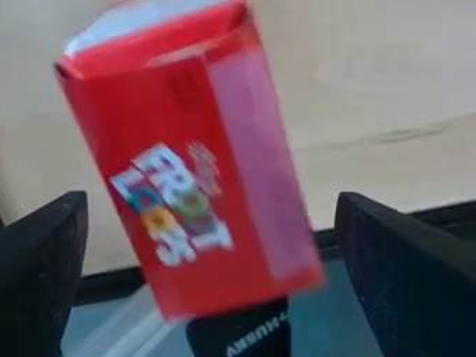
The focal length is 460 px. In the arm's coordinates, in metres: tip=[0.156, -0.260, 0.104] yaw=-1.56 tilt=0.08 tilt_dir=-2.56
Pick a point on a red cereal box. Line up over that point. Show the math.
Red cereal box: at (188, 146)
Where the gripper would land: (218, 214)
Offset right in the image ≈ -0.008 m
Offset up in the image ≈ 0.020 m
Image right, in the arm's axes = (cos(yaw), sin(yaw)) = (cos(-1.56), sin(-1.56)) = (0.011, -1.000)
Image up, in the arm's axes = (-sin(yaw), cos(yaw)) = (1.000, 0.011)
Move = offset right * image right + offset up * image up = -0.008 * (0.011, -1.000) + 0.020 * (1.000, 0.011) = (0.020, 0.008) m
Goal = tip + move = (0.156, -0.260) + (0.020, 0.008) = (0.176, -0.252) m
Distance to move = sqrt(0.020^2 + 0.008^2) = 0.022 m
Lined up to begin with (within 0.02 m)? 0.022 >= 0.02, so no
